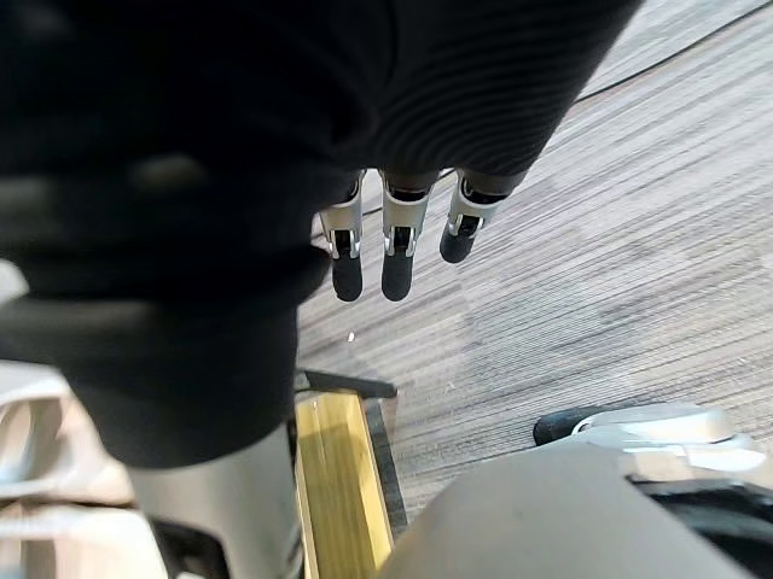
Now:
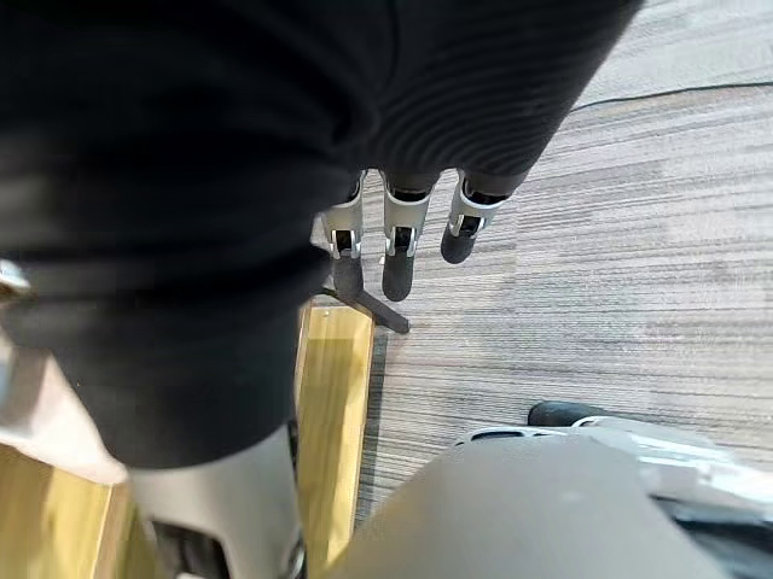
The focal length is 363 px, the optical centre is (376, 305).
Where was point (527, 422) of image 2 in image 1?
[535, 443]
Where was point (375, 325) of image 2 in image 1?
[362, 400]
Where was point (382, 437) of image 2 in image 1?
[408, 507]
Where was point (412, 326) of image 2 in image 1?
[398, 387]
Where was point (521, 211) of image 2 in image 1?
hidden
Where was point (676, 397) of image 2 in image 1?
[654, 370]
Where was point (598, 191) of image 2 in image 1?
[510, 218]
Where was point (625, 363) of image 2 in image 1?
[596, 356]
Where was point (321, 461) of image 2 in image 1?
[354, 558]
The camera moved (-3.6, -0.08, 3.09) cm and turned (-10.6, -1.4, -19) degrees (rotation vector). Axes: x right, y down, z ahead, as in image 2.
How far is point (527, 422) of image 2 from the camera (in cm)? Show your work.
Same point in image 1: (535, 443)
Lens distortion: small
Without the rotation = (535, 443) rotated by (10.6, 1.4, 19) degrees = (495, 415)
Disparity in x = 495 − 527 = -32 px
Pixels from centre = 495 − 376 = 119 px
Depth = (focal length × move right − pixels from centre × move ahead) / disparity = (363 × (-3.6) − 119 × 3.09) / (-32) = (-1306.8 − 367.71) / (-32) = -1674.51 / (-32) = 52.3 cm
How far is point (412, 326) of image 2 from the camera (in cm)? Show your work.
Same point in image 1: (398, 387)
Lens distortion: small
Without the rotation = (398, 387) rotated by (10.6, 1.4, 19) degrees = (390, 324)
Disparity in x = 390 − 412 = -22 px
Pixels from centre = 390 − 376 = 14 px
Depth = (focal length × move right − pixels from centre × move ahead) / disparity = (363 × (-3.6) − 14 × 3.09) / (-22) = (-1306.8 − 43.26) / (-22) = -1350.06 / (-22) = 61.4 cm
